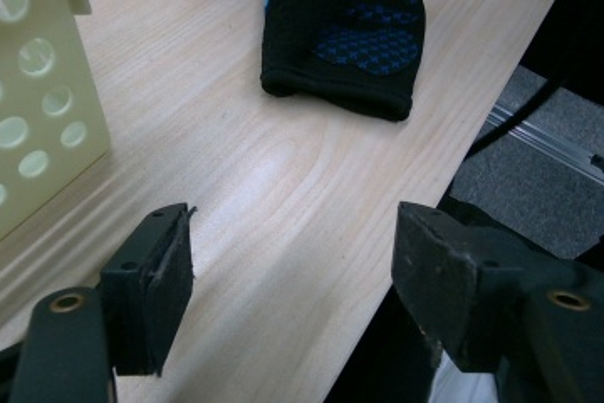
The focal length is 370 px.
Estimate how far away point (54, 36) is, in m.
0.09
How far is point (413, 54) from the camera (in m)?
0.17
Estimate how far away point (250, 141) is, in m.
0.15
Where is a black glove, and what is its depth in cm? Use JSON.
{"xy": [343, 46], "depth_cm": 16.7}
